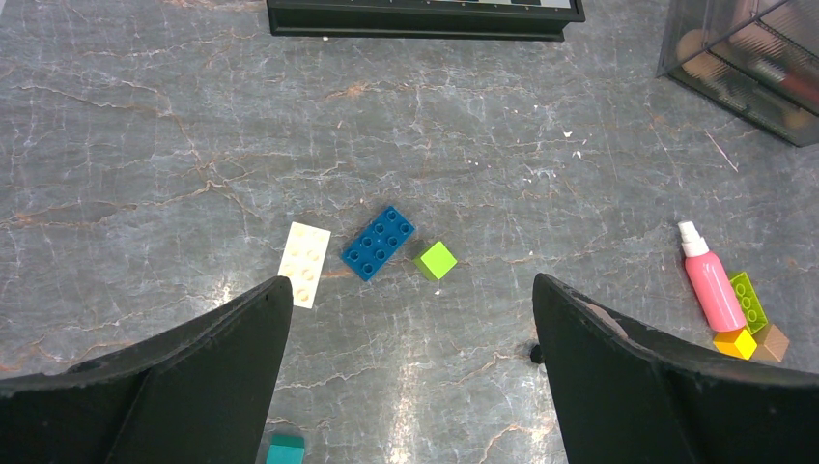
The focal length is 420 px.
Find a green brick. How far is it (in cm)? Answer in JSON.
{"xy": [741, 282], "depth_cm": 46.9}
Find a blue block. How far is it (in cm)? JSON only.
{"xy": [390, 229], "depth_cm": 36.5}
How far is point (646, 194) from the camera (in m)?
0.471
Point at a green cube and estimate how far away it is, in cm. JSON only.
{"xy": [436, 260], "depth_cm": 35.7}
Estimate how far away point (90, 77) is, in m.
0.320
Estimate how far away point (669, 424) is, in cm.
7.0
